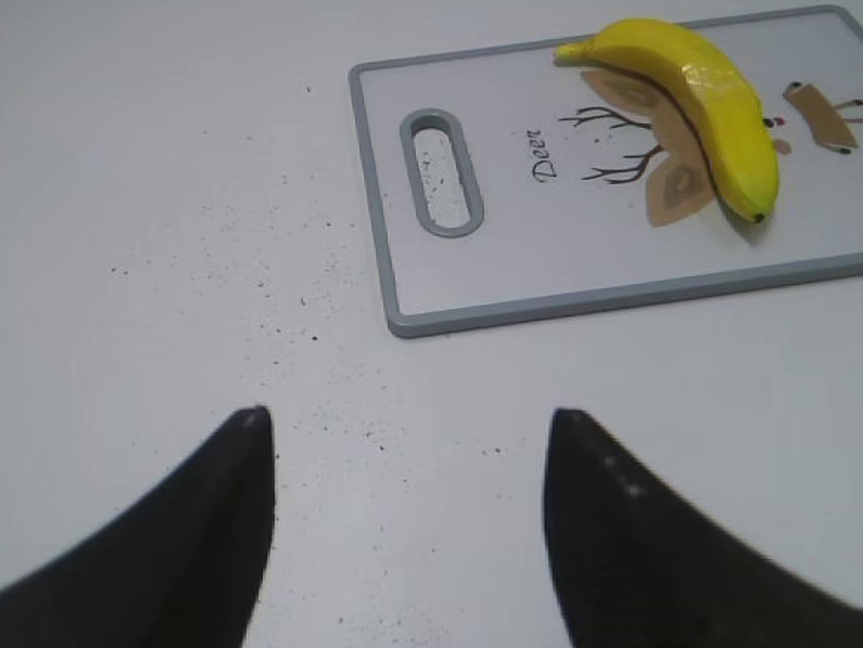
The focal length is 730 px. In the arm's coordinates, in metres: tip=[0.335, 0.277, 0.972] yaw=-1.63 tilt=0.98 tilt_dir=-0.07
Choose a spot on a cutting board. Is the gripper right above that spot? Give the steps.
Cutting board: pixel (568, 213)
Where the gripper would land: below the picture
Error right in the picture: about 0.098 m
Error up in the picture: about 0.231 m
Picture right, in the arm's axes = (cos(yaw), sin(yaw)) = (cos(-1.63), sin(-1.63)) = (-0.059, -0.998)
Picture up, in the arm's axes = (-sin(yaw), cos(yaw)) = (0.998, -0.059)
Move = error right * picture right + error up * picture up = 0.098 * (-0.059, -0.998) + 0.231 * (0.998, -0.059) = (0.225, -0.111) m
New position = tip + move = (0.335, 0.277) + (0.225, -0.111) = (0.560, 0.166) m
Length of the move = sqrt(0.225^2 + (-0.111)^2) = 0.251 m
Lined up (within 0.02 m)? 0.251 >= 0.02, so no
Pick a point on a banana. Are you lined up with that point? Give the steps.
Banana: pixel (661, 52)
Where the gripper would land: below the picture
Error right in the picture: about 0.162 m
Error up in the picture: about 0.333 m
Picture right, in the arm's axes = (cos(yaw), sin(yaw)) = (cos(-1.63), sin(-1.63)) = (-0.059, -0.998)
Picture up, in the arm's axes = (-sin(yaw), cos(yaw)) = (0.998, -0.059)
Move = error right * picture right + error up * picture up = 0.162 * (-0.059, -0.998) + 0.333 * (0.998, -0.059) = (0.323, -0.181) m
New position = tip + move = (0.335, 0.277) + (0.323, -0.181) = (0.658, 0.096) m
Length of the move = sqrt(0.323^2 + (-0.181)^2) = 0.370 m
Lined up (within 0.02 m)? 0.370 >= 0.02, so no
